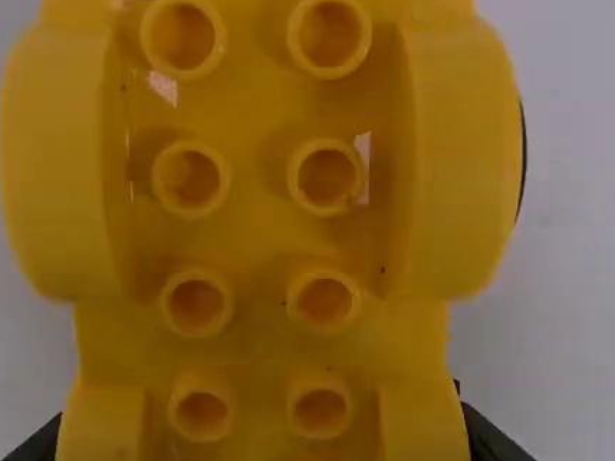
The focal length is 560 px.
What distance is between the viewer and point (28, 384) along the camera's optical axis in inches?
4.27

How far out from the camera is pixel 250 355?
0.247 feet

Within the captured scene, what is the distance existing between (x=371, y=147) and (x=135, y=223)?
3.1cm

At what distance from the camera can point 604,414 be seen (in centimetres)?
11.1

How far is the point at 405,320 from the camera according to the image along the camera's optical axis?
76 millimetres

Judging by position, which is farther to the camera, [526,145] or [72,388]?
[526,145]

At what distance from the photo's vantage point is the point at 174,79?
6.5 centimetres

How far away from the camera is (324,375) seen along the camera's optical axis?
0.076 m

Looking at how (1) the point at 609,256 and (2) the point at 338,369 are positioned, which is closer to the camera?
(2) the point at 338,369

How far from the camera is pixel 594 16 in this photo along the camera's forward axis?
8.9 centimetres

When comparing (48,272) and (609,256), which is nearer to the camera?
(48,272)

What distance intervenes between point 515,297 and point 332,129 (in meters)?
0.054

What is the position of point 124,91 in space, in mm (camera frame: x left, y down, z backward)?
(22, -16, -65)

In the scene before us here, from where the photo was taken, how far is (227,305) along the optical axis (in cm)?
7.0

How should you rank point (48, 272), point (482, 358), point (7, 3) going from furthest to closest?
1. point (482, 358)
2. point (7, 3)
3. point (48, 272)

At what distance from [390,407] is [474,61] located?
4.4 cm

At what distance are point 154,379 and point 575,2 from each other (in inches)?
3.28

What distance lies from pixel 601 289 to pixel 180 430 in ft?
0.251

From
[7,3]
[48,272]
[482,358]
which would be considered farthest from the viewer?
[482,358]

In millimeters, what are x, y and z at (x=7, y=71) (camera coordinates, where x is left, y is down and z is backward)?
(33, -17, -58)

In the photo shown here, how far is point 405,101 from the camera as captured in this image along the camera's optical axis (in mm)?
63

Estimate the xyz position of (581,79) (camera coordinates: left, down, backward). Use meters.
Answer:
(-0.043, -0.024, -0.092)

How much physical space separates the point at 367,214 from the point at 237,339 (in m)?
0.024
